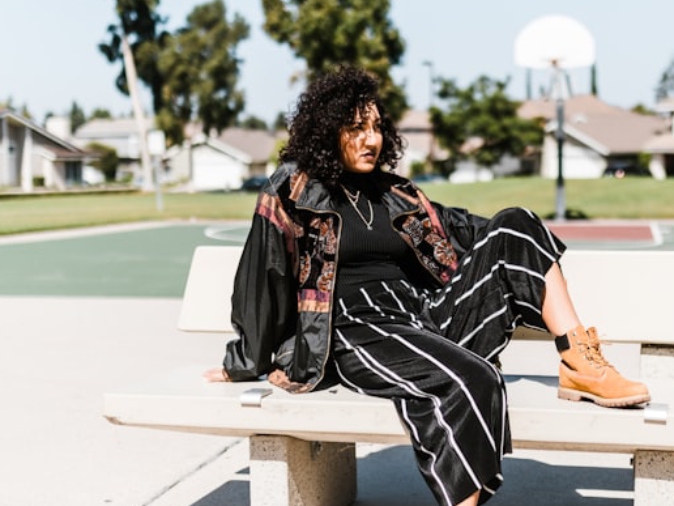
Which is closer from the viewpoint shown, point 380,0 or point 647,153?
point 380,0

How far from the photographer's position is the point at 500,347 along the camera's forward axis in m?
3.94

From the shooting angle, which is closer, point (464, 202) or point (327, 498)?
point (327, 498)

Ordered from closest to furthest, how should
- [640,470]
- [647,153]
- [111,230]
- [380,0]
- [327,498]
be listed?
1. [640,470]
2. [327,498]
3. [111,230]
4. [380,0]
5. [647,153]

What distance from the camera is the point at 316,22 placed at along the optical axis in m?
58.8

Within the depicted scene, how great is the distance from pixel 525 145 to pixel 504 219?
224ft

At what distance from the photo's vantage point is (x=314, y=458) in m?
4.29

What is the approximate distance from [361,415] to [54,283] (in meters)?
10.8

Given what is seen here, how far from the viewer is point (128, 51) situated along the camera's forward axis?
2437 inches

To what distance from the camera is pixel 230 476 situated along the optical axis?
17.0 ft

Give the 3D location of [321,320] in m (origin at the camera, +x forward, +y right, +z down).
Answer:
(4.05, -0.05, 0.24)

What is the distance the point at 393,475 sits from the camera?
523 cm

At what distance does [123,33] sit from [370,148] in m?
59.3

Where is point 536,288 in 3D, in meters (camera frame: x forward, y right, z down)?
(3.89, 0.69, 0.12)

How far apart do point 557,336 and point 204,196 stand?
45.7 metres

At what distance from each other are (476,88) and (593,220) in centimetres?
4549

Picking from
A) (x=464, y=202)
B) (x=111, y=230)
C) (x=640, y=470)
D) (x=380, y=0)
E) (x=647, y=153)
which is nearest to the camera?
(x=640, y=470)

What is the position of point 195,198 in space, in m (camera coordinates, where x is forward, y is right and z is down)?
(47.59, -5.80, -2.26)

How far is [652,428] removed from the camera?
3.54 meters

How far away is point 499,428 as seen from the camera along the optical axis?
11.9 feet

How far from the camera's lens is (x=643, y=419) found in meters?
3.54

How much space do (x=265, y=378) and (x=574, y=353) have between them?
120cm

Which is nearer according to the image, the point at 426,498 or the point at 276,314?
the point at 276,314
